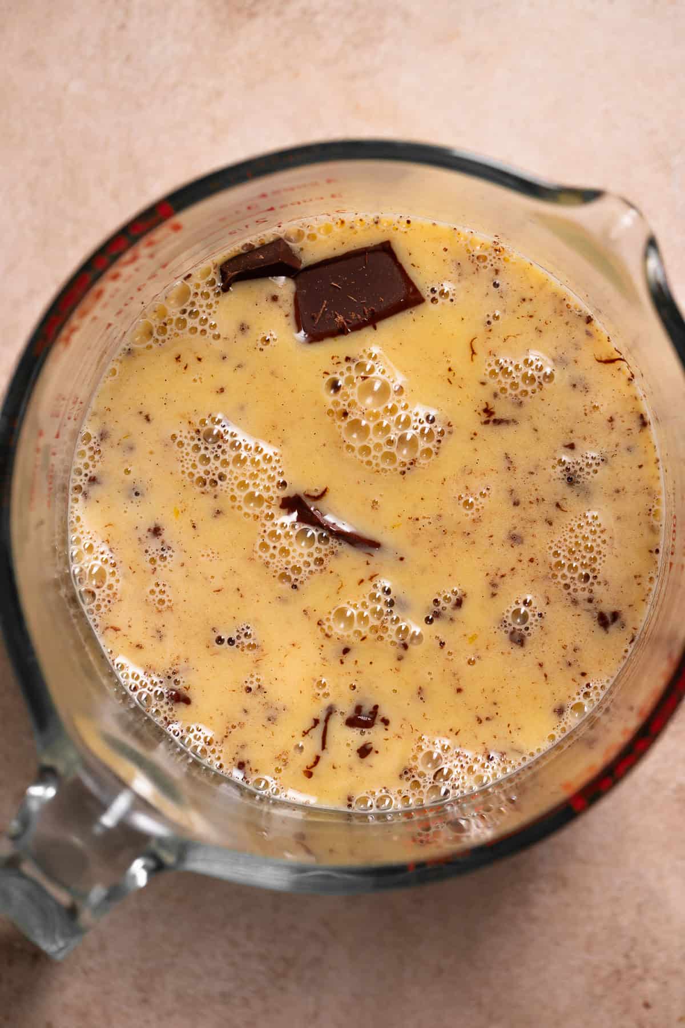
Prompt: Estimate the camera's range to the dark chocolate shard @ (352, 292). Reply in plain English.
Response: Approximately 0.286m.

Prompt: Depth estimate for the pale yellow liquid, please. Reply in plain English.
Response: Close to 0.290m.

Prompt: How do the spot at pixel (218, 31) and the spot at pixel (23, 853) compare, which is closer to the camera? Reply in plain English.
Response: The nearer one is the spot at pixel (23, 853).

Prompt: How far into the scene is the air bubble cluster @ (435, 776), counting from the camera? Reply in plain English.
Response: Estimated at 0.293m.

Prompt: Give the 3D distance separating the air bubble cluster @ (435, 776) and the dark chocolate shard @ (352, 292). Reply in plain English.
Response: Around 0.103m, point to point.

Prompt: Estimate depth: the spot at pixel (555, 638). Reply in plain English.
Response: Close to 0.291m.

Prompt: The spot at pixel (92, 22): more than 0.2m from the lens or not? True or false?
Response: true

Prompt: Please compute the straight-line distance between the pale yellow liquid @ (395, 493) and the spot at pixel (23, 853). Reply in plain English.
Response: I get 0.103m.

